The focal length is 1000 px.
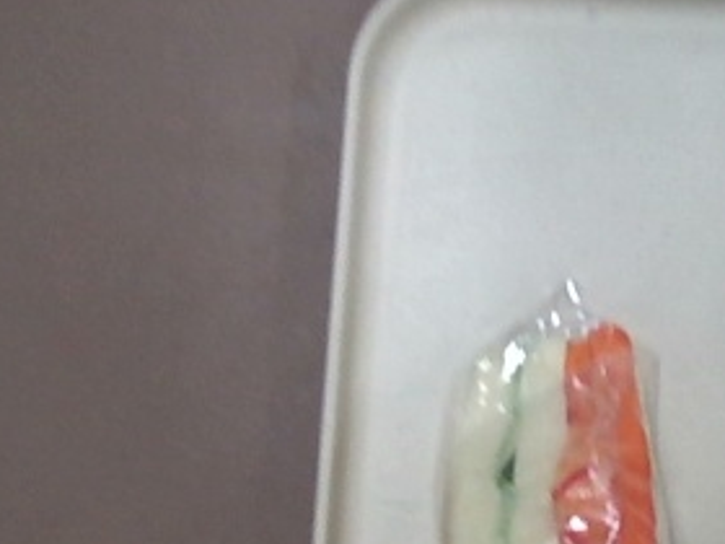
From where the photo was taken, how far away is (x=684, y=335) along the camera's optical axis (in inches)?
10.16

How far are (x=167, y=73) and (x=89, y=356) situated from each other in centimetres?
8.3

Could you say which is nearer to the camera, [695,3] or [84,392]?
[695,3]

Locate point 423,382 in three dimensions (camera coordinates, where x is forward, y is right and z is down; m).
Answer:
(0.269, 0.017, 0.030)

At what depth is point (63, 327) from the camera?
0.292 m

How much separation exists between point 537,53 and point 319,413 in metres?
0.114

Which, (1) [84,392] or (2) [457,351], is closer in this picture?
(2) [457,351]

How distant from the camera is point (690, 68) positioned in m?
0.266

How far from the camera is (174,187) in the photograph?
29.1 centimetres

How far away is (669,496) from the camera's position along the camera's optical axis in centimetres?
25.4

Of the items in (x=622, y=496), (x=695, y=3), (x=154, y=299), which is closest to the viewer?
(x=622, y=496)

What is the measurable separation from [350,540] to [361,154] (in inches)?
4.12

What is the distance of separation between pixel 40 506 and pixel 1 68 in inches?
4.99

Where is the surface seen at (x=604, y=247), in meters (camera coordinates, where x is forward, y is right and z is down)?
(0.265, 0.065, -0.006)

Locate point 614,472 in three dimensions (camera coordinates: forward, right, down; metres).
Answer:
(0.215, 0.056, 0.044)

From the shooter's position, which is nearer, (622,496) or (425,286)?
(622,496)

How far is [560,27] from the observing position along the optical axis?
0.274m

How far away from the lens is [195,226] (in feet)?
0.947

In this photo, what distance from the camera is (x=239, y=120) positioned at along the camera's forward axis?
0.951 feet

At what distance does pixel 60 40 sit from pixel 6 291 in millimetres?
74

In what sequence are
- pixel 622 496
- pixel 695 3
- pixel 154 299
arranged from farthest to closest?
1. pixel 154 299
2. pixel 695 3
3. pixel 622 496

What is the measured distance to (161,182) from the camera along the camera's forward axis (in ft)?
0.958

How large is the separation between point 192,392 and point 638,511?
13.1 cm
